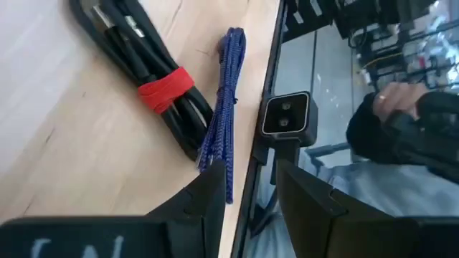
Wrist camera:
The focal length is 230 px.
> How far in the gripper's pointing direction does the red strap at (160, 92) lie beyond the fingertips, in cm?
Around 3.7 centimetres.
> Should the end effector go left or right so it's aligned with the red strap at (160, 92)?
Left.
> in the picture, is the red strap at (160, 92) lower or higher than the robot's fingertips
Higher.
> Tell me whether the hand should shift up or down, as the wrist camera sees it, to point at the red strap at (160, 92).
Up.
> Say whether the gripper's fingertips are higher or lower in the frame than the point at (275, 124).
Lower.
